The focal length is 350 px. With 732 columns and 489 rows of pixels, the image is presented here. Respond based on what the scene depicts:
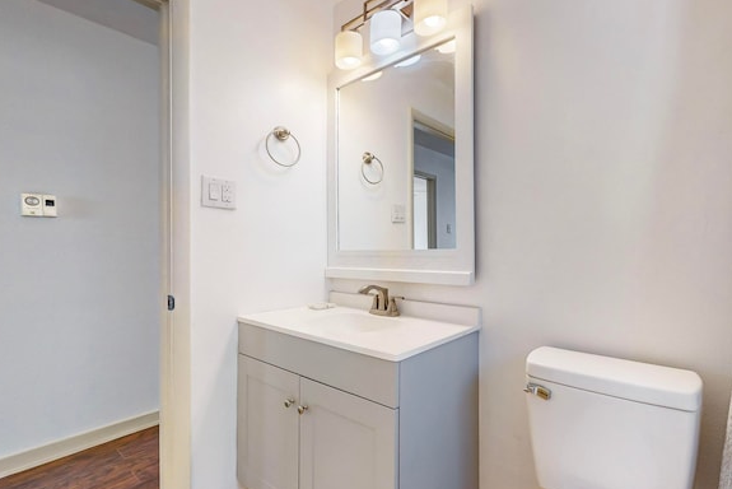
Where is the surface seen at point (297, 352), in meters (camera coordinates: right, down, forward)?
(-0.24, 0.38, 1.24)

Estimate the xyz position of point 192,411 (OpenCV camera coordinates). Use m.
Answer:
(-0.64, 0.63, 1.34)

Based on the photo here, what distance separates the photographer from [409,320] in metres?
1.45

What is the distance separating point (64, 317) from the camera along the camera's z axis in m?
1.94

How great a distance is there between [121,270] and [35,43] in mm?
1215

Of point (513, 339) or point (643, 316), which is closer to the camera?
point (643, 316)

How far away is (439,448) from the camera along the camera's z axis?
1.10m

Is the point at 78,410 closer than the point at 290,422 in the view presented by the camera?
No

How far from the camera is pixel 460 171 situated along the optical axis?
132cm

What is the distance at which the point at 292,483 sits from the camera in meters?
1.25

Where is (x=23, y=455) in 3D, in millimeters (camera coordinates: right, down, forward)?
(-1667, 1030, 1785)

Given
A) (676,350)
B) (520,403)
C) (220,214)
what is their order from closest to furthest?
1. (676,350)
2. (520,403)
3. (220,214)

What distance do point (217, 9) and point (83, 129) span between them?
3.77 feet

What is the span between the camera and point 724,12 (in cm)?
87

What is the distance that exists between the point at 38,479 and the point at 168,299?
4.03 ft

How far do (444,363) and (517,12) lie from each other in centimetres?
124

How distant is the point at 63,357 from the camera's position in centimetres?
193

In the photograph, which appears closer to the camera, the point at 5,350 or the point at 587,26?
the point at 587,26

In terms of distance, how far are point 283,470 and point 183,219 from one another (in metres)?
0.99

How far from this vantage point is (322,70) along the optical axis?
5.96 ft

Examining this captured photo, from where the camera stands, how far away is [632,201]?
989mm

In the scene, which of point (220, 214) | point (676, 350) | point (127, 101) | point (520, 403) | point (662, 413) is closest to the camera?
point (662, 413)

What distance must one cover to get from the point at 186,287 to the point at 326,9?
152cm
